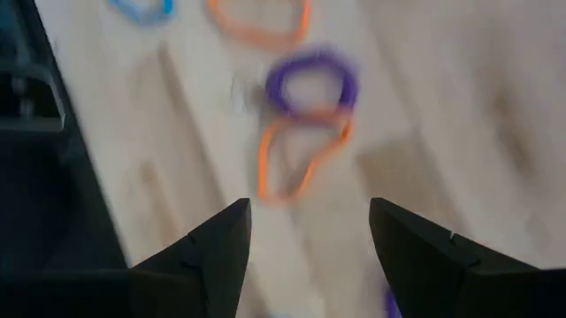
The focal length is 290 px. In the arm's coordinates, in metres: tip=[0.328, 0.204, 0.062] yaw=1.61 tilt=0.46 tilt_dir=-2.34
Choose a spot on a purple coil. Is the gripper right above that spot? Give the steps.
Purple coil: at (311, 81)
Going straight down, the gripper lands at: (341, 185)
Error right in the picture ≈ -0.019 m
Error up in the picture ≈ 0.064 m
Picture right, in the arm's axes = (cos(yaw), sin(yaw)) = (cos(1.61), sin(1.61)) = (-0.039, 0.999)
Picture up, in the arm's axes = (-sin(yaw), cos(yaw)) = (-0.999, -0.039)
Move = error right * picture right + error up * picture up = -0.019 * (-0.039, 0.999) + 0.064 * (-0.999, -0.039) = (-0.063, -0.021) m
Target = tip + move = (0.328, 0.204) + (-0.063, -0.021) = (0.265, 0.183) m
Distance to move = sqrt((-0.063)^2 + (-0.021)^2) = 0.066 m
Lined up (within 0.02 m)? 0.066 >= 0.02, so no
